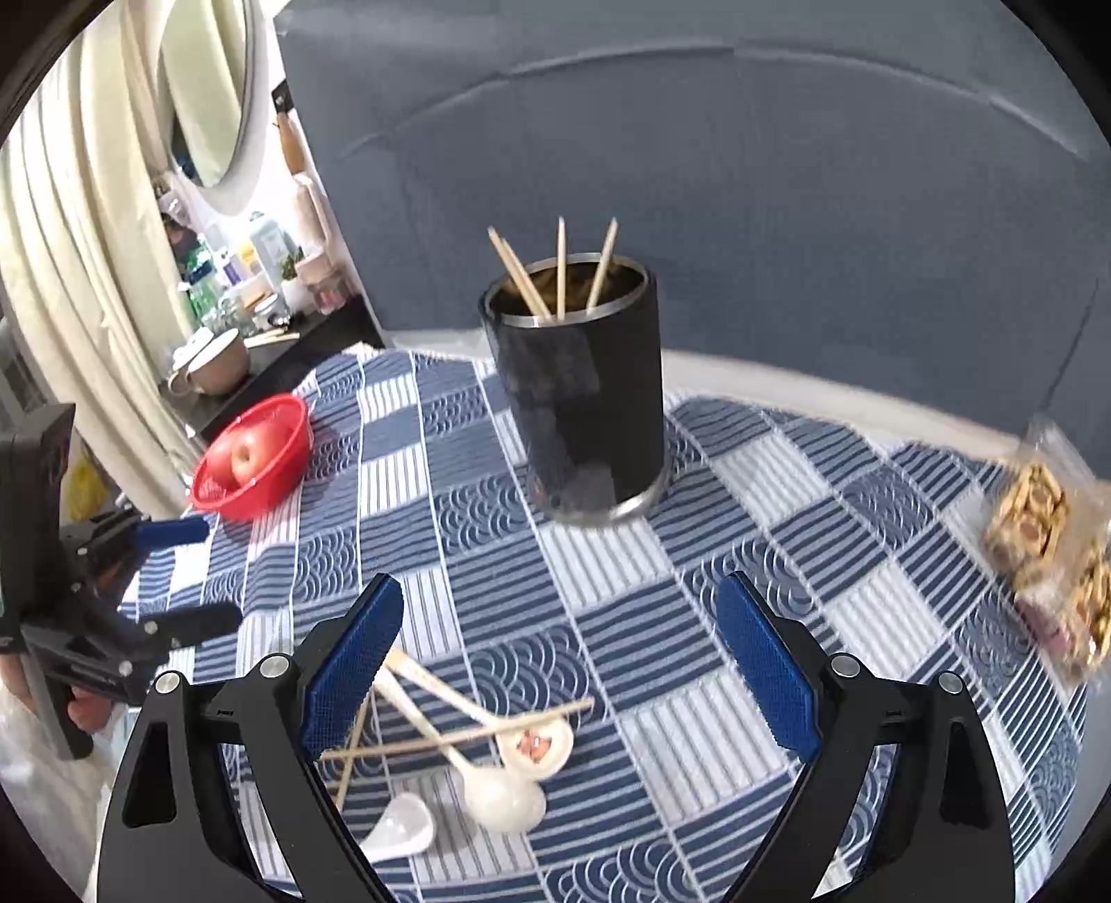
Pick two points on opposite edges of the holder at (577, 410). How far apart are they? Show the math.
Actual size ≈ 16.3 cm
Edge pixels: (566, 293), (633, 514)
Size in pixels = sqrt((633 - 566)^2 + (514 - 293)^2) = 231 px
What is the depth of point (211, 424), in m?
0.458
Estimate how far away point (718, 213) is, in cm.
29.9
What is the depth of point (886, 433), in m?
0.305
